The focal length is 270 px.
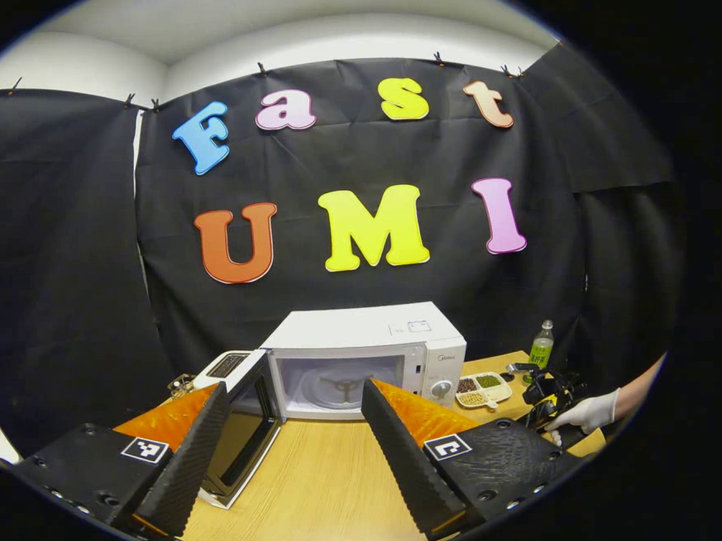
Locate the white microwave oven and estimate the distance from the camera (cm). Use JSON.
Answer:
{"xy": [366, 334], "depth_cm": 51.8}

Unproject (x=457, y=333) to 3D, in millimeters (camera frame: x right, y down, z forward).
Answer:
(194, 135, 481)

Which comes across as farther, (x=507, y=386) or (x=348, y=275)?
(x=348, y=275)

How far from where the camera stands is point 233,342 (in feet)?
2.70

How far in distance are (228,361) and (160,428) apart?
0.58m

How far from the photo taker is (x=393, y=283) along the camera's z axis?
2.846ft

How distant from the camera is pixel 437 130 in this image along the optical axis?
0.83 metres

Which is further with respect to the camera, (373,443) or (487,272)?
(487,272)

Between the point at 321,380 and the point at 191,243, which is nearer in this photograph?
the point at 321,380

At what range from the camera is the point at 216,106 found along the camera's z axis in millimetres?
747

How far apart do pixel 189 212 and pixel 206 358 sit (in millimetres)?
637

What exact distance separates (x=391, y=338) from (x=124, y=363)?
90.8 cm

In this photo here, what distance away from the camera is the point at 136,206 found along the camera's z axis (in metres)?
0.73

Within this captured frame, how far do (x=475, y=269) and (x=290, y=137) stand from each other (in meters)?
0.81

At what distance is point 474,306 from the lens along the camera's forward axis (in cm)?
86.4

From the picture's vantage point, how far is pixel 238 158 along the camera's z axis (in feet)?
2.60

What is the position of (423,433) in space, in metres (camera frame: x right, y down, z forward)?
(0.030, 0.074, 0.088)

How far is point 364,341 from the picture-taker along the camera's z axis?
48.6 cm
